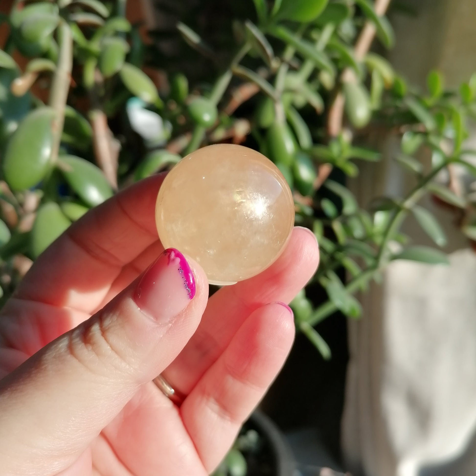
Tell me if the spot at [35, 380] is nearer to the camera than 7cm. (yes/no) no
Tell me if the honey calcite sphere at [226, 211] is nearer to the camera than 9cm. (yes/no) no
Tell me if the silver ring is nearer to the camera than 49cm. (yes/no) yes
Tell me if the spot at [156, 16] is nearer to the camera than 48cm. (yes/no) yes
